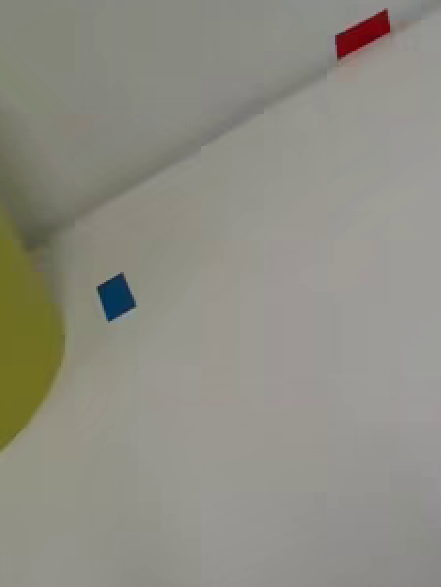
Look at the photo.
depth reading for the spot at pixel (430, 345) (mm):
355
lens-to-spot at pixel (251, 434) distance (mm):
356
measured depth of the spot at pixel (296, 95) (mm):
551
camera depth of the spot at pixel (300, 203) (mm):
461
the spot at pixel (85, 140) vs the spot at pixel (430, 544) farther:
spot at pixel (85, 140)
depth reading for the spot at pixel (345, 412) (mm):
346
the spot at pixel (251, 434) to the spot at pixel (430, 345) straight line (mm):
90
